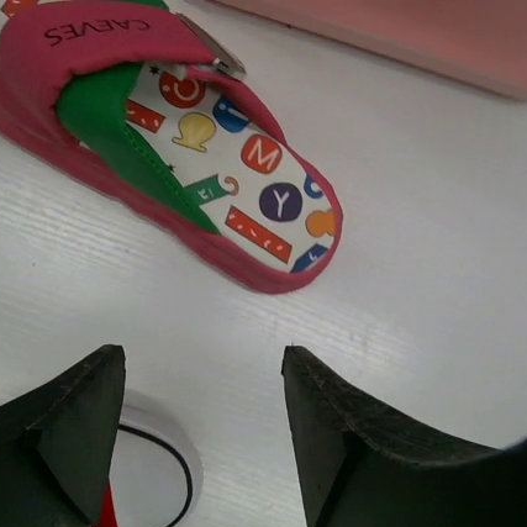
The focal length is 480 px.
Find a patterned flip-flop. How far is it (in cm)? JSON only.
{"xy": [121, 93], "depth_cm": 21.2}
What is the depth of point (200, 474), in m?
0.293
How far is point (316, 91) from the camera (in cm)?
32.3
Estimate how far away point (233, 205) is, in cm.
27.2
